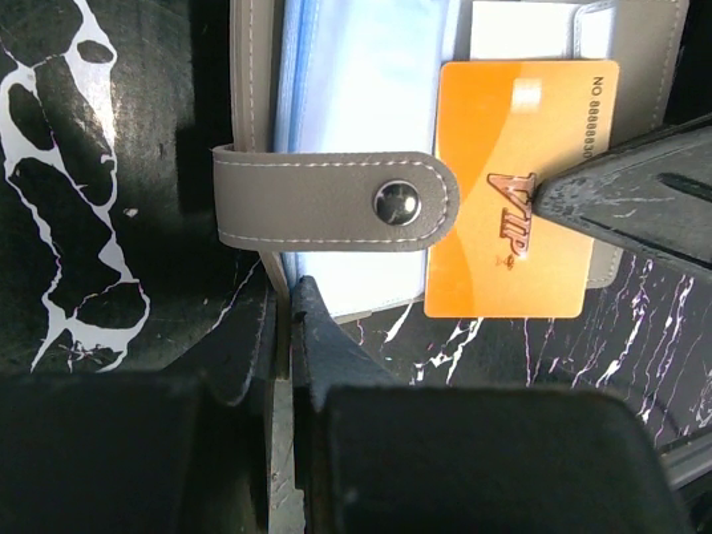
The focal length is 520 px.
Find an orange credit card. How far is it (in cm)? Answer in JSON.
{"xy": [521, 121], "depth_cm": 15.9}
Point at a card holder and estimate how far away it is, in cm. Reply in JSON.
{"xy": [648, 15], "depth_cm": 15.8}
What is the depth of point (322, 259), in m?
0.148
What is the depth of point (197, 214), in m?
0.136
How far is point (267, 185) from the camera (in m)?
0.109
